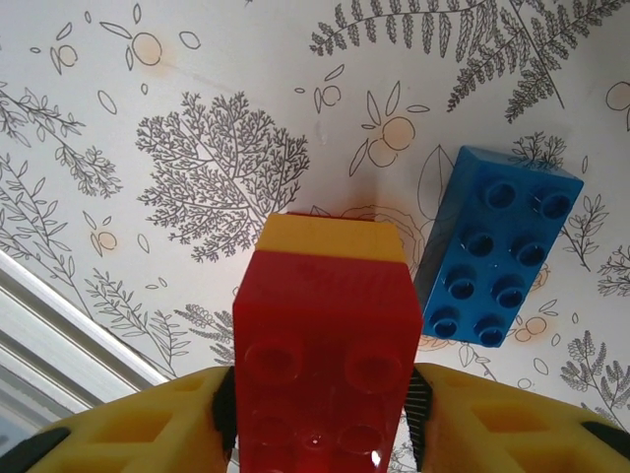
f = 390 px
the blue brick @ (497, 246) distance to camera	11.7 centimetres.
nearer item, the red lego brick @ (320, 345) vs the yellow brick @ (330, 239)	The red lego brick.
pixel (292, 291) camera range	7.2 centimetres.
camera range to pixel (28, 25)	11.5 centimetres.
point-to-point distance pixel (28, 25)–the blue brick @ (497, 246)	15.7 centimetres.
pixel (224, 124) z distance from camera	12.5 centimetres.
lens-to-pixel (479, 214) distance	11.3 centimetres.
